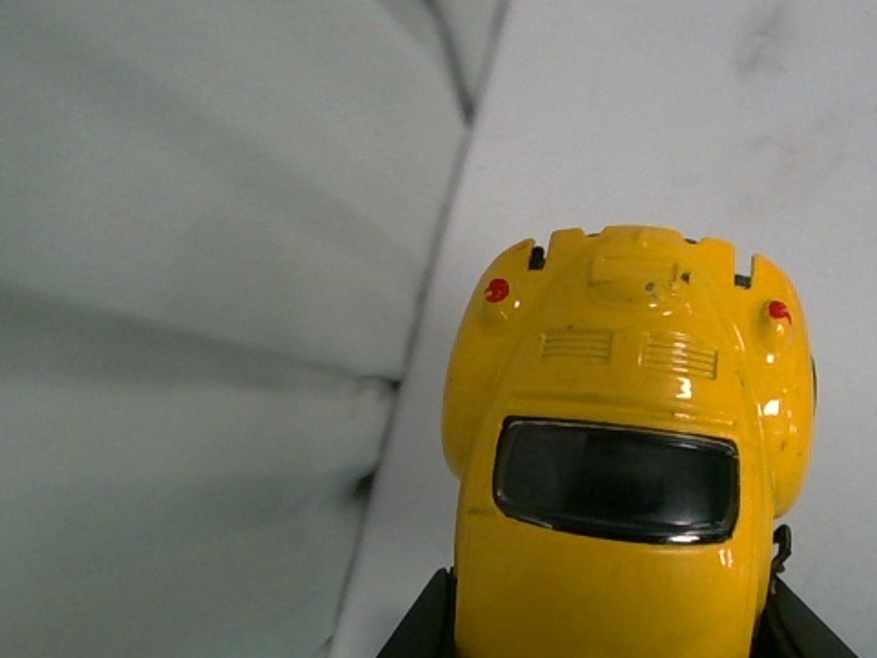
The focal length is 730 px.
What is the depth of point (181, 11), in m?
0.159
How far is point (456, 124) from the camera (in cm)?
33.9
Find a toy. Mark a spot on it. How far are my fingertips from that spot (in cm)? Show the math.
Where the fingertips would meet: pixel (586, 575), depth ≈ 10.2 cm
Toy: pixel (629, 407), depth ≈ 8.0 cm
Forward = object depth - fingertip depth = 8.0 - 10.2 = -2.2 cm
Right of the fingertips ≈ 0.3 cm
Down from the fingertips ≈ -2.3 cm
Distance = √(forward² + right² + down²) = √((-2.2)² + 0.3² + (-2.3)²) = 3.2 cm
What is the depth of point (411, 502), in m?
0.331
